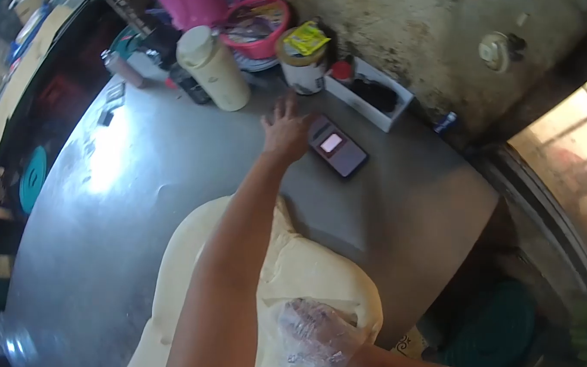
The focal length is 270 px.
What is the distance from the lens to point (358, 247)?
1.659 ft

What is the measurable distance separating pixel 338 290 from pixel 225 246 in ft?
0.901

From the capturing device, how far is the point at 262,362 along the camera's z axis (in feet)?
1.544

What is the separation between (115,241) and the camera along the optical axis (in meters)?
0.599

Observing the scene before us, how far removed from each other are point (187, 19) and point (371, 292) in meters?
0.714

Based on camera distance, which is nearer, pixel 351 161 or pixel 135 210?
pixel 351 161

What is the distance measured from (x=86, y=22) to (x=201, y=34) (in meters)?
1.697

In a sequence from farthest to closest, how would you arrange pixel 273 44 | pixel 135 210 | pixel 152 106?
pixel 152 106 → pixel 135 210 → pixel 273 44

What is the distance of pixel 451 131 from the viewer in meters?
0.507

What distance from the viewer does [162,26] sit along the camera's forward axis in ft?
2.250

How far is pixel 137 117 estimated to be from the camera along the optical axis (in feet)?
2.200

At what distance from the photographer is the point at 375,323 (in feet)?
1.455

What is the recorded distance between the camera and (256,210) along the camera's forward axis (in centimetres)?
36.3

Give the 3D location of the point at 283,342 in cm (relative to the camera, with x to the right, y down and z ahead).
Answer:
(-1.9, 30.7, 44.7)

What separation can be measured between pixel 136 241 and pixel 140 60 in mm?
554

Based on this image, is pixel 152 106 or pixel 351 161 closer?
pixel 351 161

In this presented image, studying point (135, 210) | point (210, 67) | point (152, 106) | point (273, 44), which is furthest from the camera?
point (152, 106)

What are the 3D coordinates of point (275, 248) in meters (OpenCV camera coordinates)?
(-0.035, 0.130, 0.518)

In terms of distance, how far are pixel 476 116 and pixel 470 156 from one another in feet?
0.428

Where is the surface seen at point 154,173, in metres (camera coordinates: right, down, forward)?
(-0.361, -0.025, 0.622)

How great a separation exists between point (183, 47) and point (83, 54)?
155.9cm

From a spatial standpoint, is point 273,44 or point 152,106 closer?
point 273,44

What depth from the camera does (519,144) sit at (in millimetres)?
404
